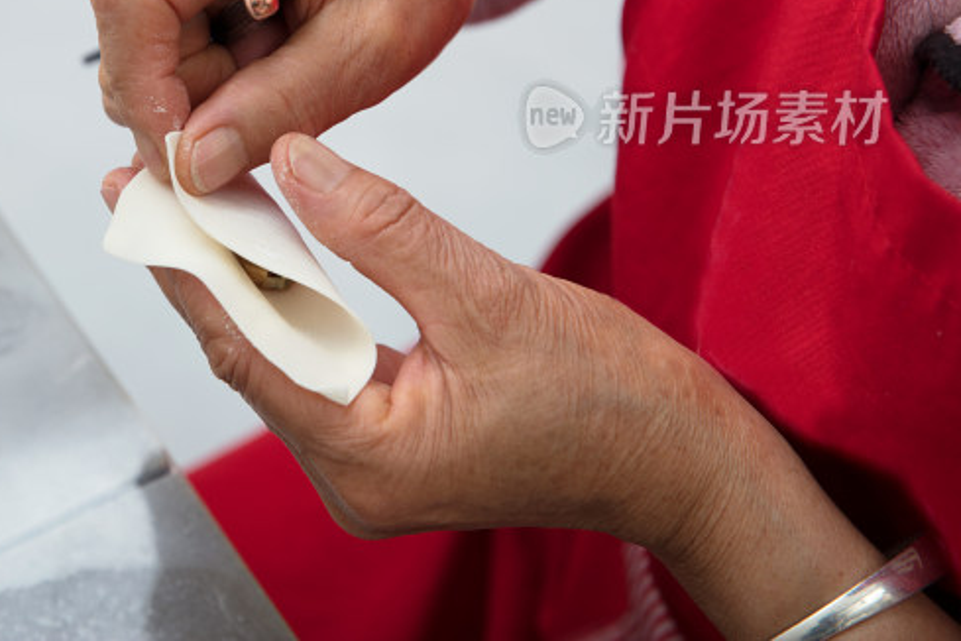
Prompt: Please estimate how far the spot at [555, 124] lies from the white dough wrapper @ [266, 244]. (in centimetres) Digits only.
Response: 11.1

Prompt: How far from the camera would you say the white dough wrapper @ [266, 244] is, in centimetres? Digits only.
Response: 51.3

Prompt: Distance of the spot at [769, 274] from the lens, in centimetres? Digits only.
Response: 52.6

Prompt: Give the depth of the spot at [207, 191] relative to the camera. (in centimetres) Digits only.
Response: 52.1

Prompt: What is the distance between the camera and the spot at [555, 124], in centimetres? Digits only.
Response: 58.0

Prompt: Distance of the spot at [759, 421] relative to the spot at [769, 274], in centimetres? Digits only.
Response: 3.7

Prompt: Is the camera more than 26cm away from the spot at [759, 421]? (Y/N)
Response: Y

